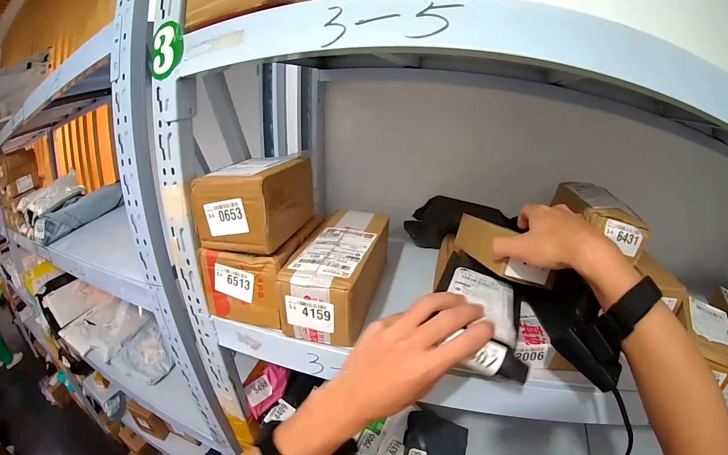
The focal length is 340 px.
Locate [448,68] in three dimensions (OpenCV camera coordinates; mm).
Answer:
(155, -311, 586)

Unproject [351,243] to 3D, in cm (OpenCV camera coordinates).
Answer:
(-1.6, 2.0, 43.5)

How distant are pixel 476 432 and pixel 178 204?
696mm

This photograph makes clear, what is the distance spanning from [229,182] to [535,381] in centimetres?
39.9

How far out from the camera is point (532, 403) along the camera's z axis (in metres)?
0.30

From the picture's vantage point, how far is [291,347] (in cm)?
38.9

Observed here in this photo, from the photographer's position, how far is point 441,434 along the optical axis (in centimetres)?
55.7

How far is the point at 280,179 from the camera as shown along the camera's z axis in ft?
1.24

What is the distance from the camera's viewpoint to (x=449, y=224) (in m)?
0.59

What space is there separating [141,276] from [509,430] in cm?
78.0

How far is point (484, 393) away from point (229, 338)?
0.34 meters

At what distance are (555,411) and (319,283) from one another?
0.990 ft

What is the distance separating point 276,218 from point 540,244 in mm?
278

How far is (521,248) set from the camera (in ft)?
0.96

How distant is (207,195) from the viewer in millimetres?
362

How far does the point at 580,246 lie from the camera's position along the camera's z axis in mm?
233

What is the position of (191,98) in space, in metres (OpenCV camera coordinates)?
(-0.204, -0.158, 0.345)

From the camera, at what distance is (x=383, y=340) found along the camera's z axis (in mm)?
256
